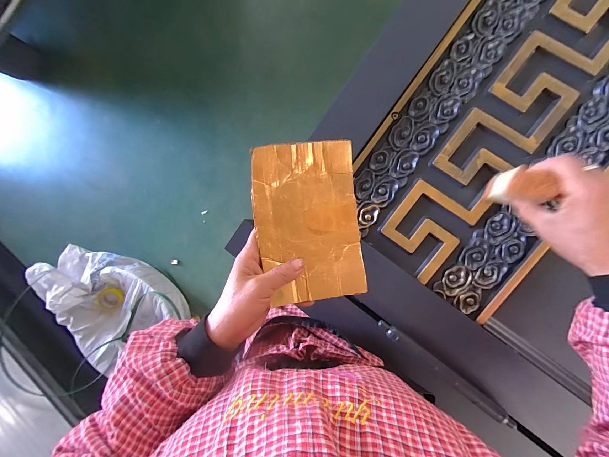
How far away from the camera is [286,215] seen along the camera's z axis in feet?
0.96

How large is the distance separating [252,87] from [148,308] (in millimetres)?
1124

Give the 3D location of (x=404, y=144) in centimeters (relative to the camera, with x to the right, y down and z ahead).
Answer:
(14.0, -11.7, 37.5)

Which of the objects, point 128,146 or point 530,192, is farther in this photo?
point 128,146

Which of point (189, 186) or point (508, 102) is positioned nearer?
point (508, 102)

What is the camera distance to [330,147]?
286 mm

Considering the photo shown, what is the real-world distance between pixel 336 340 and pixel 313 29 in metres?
1.38

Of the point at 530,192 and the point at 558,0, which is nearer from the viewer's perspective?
the point at 530,192

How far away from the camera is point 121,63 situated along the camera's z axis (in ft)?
4.47

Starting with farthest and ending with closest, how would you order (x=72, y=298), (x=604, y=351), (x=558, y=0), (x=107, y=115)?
(x=107, y=115), (x=72, y=298), (x=558, y=0), (x=604, y=351)

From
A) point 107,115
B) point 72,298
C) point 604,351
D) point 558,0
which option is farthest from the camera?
point 107,115

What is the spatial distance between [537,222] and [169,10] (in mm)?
1732

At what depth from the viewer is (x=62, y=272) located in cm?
117.8

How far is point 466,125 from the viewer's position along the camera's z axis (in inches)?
14.06

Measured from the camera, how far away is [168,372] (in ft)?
0.77

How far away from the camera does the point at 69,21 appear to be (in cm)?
124.8

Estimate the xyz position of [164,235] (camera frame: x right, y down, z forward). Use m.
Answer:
(-0.698, 0.035, 1.341)

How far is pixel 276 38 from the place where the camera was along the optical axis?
123.5cm

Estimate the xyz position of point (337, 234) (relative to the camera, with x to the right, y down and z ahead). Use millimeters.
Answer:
(37, 7, 301)

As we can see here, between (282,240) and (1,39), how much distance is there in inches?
67.62

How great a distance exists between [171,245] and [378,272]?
48.25 inches

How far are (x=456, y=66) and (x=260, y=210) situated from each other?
32.7 centimetres

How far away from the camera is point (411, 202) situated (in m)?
0.37
